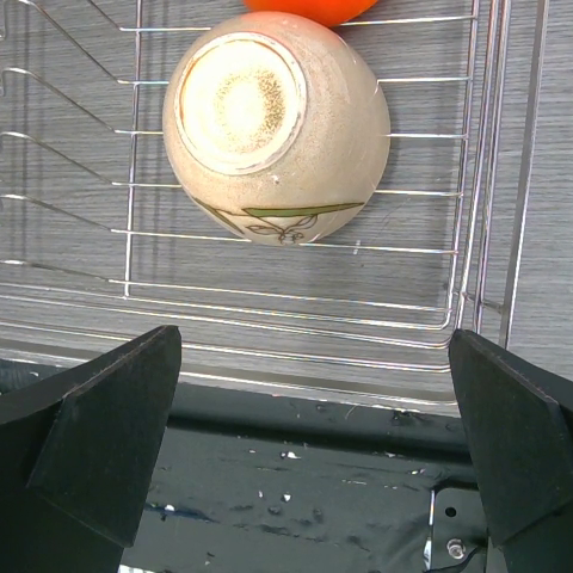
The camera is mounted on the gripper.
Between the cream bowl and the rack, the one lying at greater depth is the rack.
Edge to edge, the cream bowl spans 10.4 cm.
